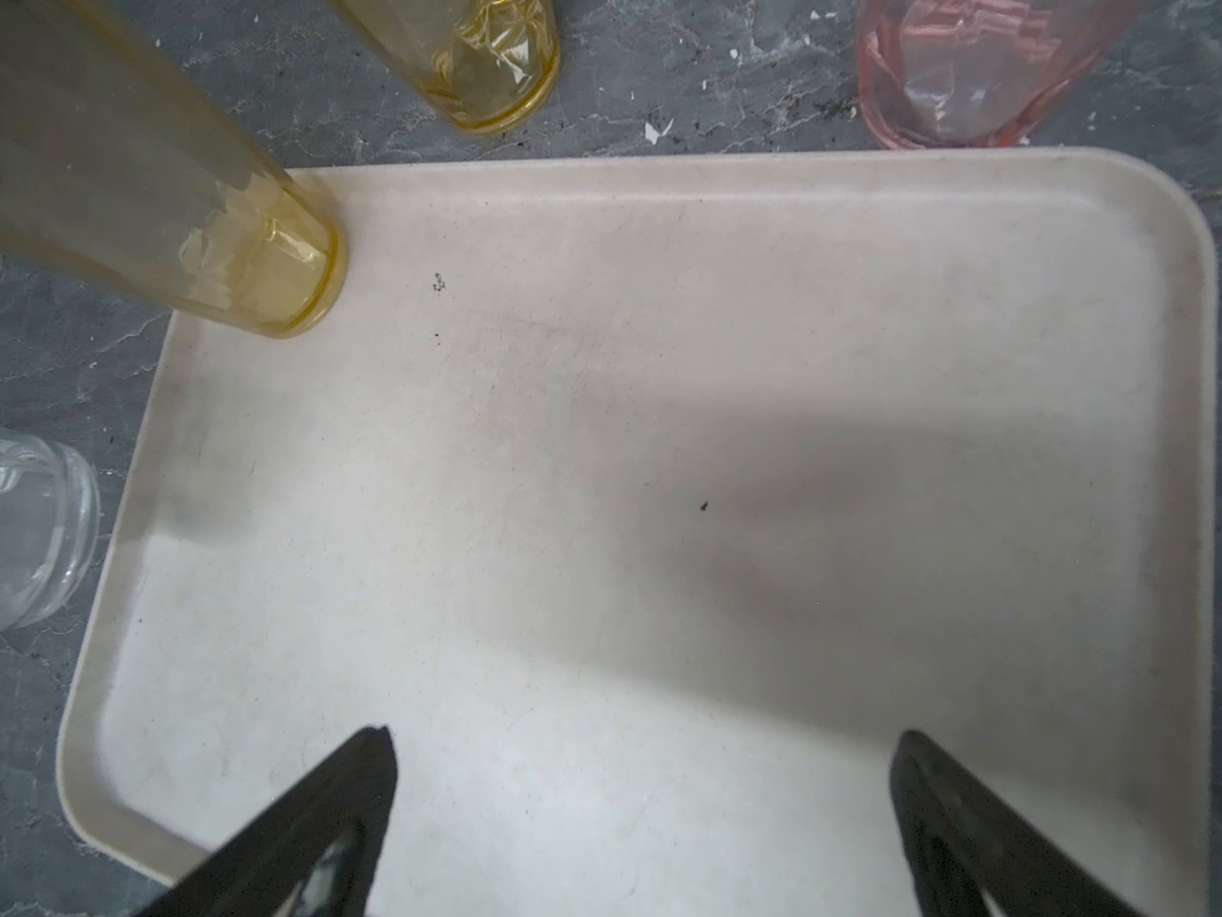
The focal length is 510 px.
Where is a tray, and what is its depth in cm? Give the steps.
Pixel: (733, 398)
Edge pixels: (115, 533), (1212, 533)
Span in pixels = 1212 - 115 = 1097 px
Physical span ~ 39.0 cm
Depth = focal length * physical span / span in pixels = 510 * 39.0 / 1097 = 18.1 cm
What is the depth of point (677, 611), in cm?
17.0
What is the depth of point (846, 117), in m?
0.186
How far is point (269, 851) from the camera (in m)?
0.066
